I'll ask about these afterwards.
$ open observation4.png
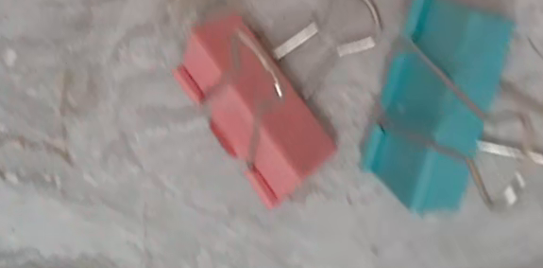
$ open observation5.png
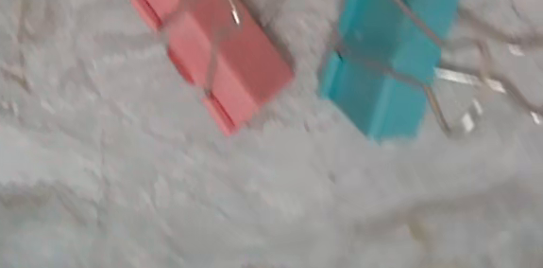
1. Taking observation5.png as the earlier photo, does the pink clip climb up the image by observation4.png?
no
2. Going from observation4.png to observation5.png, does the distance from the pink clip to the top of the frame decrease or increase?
decrease
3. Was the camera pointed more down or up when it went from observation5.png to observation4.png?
up
